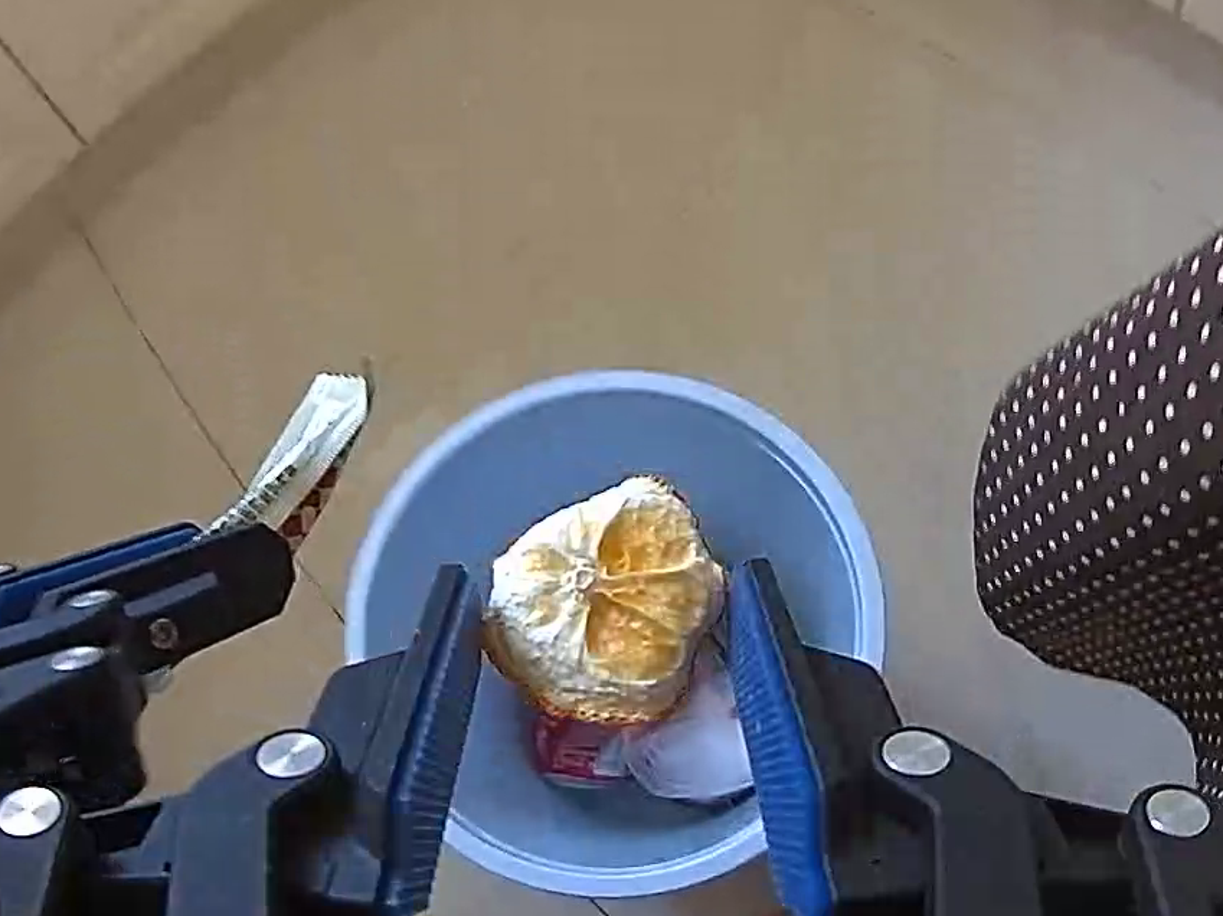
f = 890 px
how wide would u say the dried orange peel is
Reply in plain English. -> From the image, the width of the dried orange peel is estimated at 3.3 cm.
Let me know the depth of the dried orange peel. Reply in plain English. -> Seen from the camera, the dried orange peel lies at a depth of 11.7 cm.
